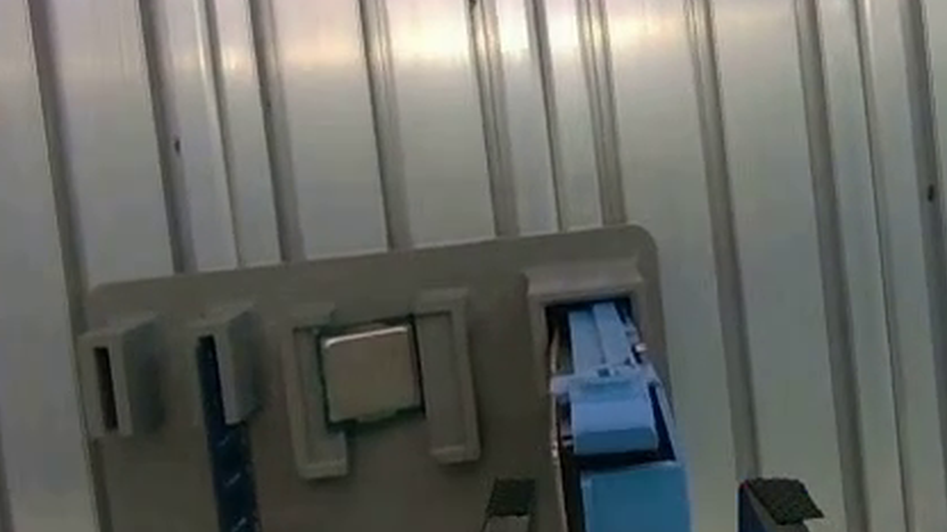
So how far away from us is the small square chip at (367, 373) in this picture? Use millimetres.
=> 317 mm
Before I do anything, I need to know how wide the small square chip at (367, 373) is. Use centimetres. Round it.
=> 3 cm
